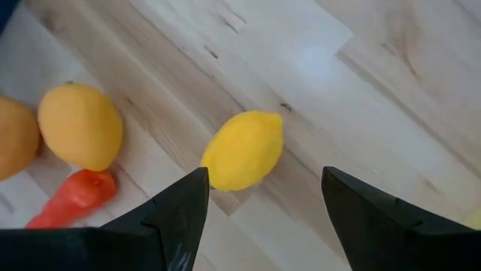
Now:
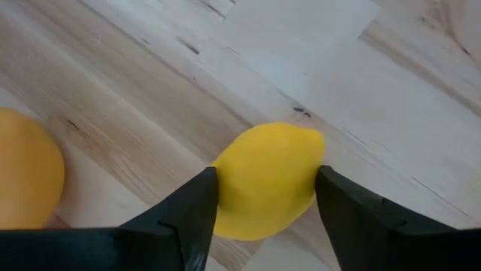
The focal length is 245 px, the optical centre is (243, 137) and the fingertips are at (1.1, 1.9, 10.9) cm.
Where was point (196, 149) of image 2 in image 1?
[208, 125]
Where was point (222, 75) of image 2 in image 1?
[231, 74]
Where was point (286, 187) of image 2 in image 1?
[257, 158]
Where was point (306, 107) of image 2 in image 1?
[289, 104]
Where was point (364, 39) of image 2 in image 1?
[338, 57]
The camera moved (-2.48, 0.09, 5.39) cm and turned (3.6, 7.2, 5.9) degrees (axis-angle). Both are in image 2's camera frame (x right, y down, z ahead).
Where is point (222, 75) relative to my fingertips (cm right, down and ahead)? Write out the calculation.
Match in image 1: (231, 74)
Lens distortion: small
Without the rotation = (231, 74) rotated by (-3.6, -7.2, -5.9) degrees = (195, 92)
Parallax in x = 195 - 222 = -27 px
Pixels from centre = 195 - 243 = -48 px
Depth = (focal length * move right - pixels from centre * move ahead) / parallax = (245 * (-2.48) - (-48) * 5.39) / (-27) = (-607.6 - (-258.72)) / (-27) = -348.88 / (-27) = 12.9 cm
Right of the camera = (x - centre x) * depth / focal length = (222 - 243) * 12.9 / 245 = -1.1 cm
Down from the camera = (y - centre y) * depth / focal length = (75 - 137) * 12.9 / 245 = -3.3 cm
From the fingertips = (right, down, depth) - fingertips = (-1.1, -3.3, 12.9) - (1.1, 1.9, 10.9) = (-2.2, -5.2, 2.0) cm
Between the fingers? no
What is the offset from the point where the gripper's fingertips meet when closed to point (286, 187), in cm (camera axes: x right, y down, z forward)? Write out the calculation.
Match in image 1: (257, 158)
Lens distortion: small
Without the rotation = (257, 158) rotated by (-3.6, -7.2, -5.9) degrees = (229, 174)
Parallax in x = 229 - 286 = -57 px
Pixels from centre = 229 - 243 = -14 px
Depth = (focal length * move right - pixels from centre * move ahead) / parallax = (245 * (-2.48) - (-14) * 5.39) / (-57) = (-607.6 - (-75.46)) / (-57) = -532.14 / (-57) = 9.3 cm
Right of the camera = (x - centre x) * depth / focal length = (286 - 243) * 9.3 / 245 = 1.6 cm
Down from the camera = (y - centre y) * depth / focal length = (187 - 137) * 9.3 / 245 = 1.9 cm
From the fingertips = (right, down, depth) - fingertips = (1.6, 1.9, 9.3) - (1.1, 1.9, 10.9) = (0.5, 0.0, -1.6) cm
Between the fingers? yes
